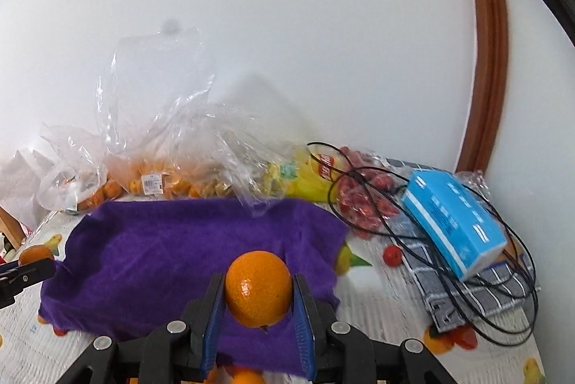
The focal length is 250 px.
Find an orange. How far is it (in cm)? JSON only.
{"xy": [259, 279], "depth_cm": 10.4}
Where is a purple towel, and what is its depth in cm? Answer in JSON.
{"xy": [136, 261], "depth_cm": 30.7}
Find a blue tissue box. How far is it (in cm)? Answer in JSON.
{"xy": [462, 230], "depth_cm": 21.7}
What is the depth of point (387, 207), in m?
0.320
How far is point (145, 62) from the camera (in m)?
0.263
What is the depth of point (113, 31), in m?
0.322
